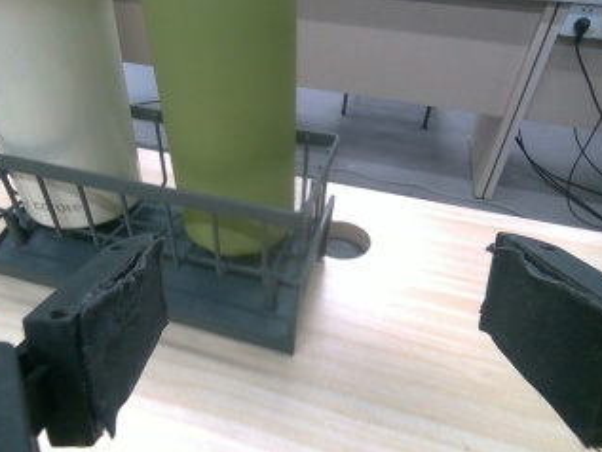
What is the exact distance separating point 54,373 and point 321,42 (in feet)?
4.903

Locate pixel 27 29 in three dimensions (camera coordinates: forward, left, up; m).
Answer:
(0.186, 0.127, 0.092)

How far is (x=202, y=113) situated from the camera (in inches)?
7.30

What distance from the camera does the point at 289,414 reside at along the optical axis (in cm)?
21.9

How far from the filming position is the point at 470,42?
4.227 feet

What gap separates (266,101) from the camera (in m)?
0.189

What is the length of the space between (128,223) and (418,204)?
0.843 feet

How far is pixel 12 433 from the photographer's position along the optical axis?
0.150ft

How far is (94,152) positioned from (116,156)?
14mm

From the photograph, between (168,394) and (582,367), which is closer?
(582,367)

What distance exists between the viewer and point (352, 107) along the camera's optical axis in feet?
7.433

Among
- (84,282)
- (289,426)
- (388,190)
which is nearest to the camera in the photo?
(84,282)

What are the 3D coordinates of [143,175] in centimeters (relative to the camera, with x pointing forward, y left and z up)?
(40.6, 15.7, 5.0)

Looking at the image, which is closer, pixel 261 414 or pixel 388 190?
pixel 261 414

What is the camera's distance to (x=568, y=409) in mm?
76

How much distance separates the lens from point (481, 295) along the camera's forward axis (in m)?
0.298

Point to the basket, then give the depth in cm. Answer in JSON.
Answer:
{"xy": [202, 306], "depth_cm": 25.6}

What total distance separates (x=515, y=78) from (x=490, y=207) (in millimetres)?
464
